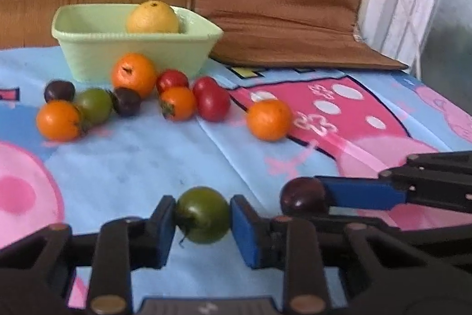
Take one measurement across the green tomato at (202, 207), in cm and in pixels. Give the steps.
Physical size ≈ 2.6 cm
Opposite edges: (202, 186), (202, 244)
Size in pixels = 244 − 186 = 58 px
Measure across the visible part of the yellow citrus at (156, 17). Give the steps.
Physical size ≈ 6.1 cm
Opposite edges: (128, 17), (178, 17)
Size in pixels = 178 − 128 = 50 px
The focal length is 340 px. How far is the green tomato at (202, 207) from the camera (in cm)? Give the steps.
Distance = focal length × physical size ÷ size in pixels = 340 × 2.6 ÷ 58 = 15.2 cm
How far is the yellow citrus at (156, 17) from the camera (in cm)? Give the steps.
Distance = focal length × physical size ÷ size in pixels = 340 × 6.1 ÷ 50 = 41.5 cm
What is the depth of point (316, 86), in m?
0.388
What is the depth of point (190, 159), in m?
0.238
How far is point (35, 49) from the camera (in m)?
0.373
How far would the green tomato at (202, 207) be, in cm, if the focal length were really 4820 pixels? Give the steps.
Distance = focal length × physical size ÷ size in pixels = 4820 × 2.6 ÷ 58 = 216.1 cm
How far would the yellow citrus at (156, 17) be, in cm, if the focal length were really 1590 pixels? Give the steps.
Distance = focal length × physical size ÷ size in pixels = 1590 × 6.1 ÷ 50 = 194.0 cm
